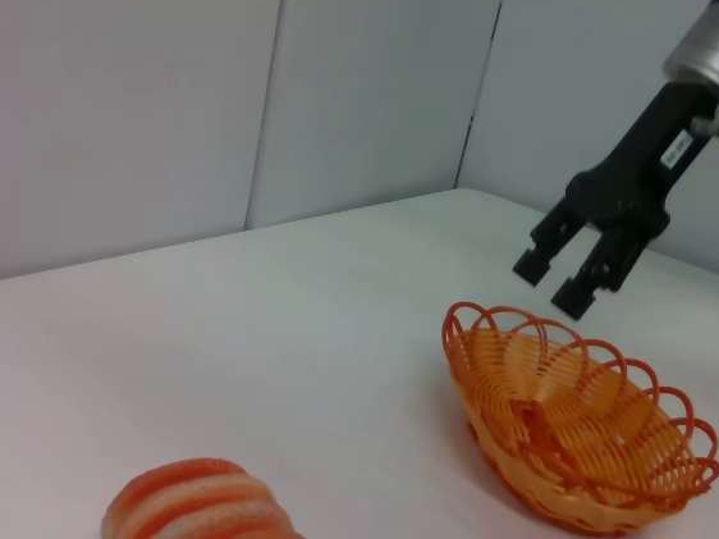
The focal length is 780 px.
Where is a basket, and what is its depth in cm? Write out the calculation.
Position in the image: (584, 443)
Edges: (450, 368), (701, 493)
Span in the image = sqrt((701 - 450)^2 + (493 - 368)^2) = 280 px
Physical span: about 13.6 cm
Depth = focal length * physical span / span in the image = 780 * 13.6 / 280 = 37.9 cm
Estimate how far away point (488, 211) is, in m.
0.86
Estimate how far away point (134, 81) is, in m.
0.50
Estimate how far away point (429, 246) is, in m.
0.70
